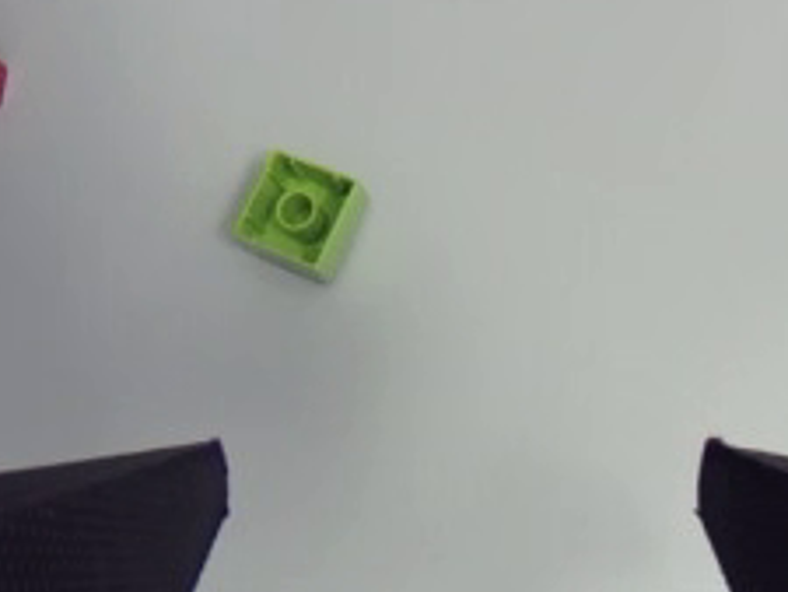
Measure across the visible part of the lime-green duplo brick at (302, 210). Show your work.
Physical size ≈ 3.3 cm
Edges: (281, 261), (320, 167)
Size in pixels = √((320 - 281)² + (261 - 167)²) = 102 px
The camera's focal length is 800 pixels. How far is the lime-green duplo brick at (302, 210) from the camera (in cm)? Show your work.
Distance = focal length × physical size / size in pixels = 800 × 3.3 / 102 = 25.9 cm
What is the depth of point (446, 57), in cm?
28.0
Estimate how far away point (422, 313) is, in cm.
25.5
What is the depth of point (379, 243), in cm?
26.2
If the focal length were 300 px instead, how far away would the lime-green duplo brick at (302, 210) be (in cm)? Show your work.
Distance = focal length × physical size / size in pixels = 300 × 3.3 / 102 = 9.7 cm
